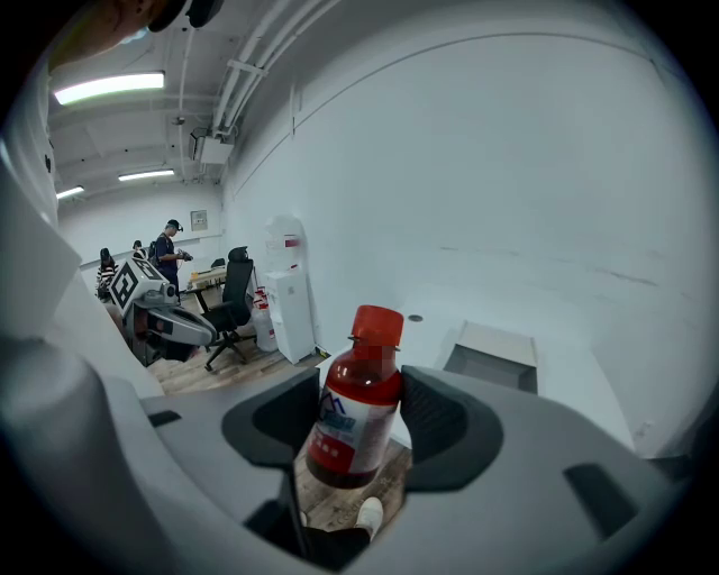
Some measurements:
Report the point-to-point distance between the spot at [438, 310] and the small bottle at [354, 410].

74.7 centimeters

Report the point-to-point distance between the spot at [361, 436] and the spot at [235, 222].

324.7 centimeters

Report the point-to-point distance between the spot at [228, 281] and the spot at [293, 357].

97.0 centimeters

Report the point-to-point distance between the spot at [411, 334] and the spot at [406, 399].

53.1 centimeters

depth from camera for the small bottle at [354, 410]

7.2 centimeters

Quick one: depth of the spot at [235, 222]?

231.0 centimeters

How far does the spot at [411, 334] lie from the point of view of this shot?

57.8 centimeters

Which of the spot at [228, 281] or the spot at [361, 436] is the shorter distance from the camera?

the spot at [361, 436]

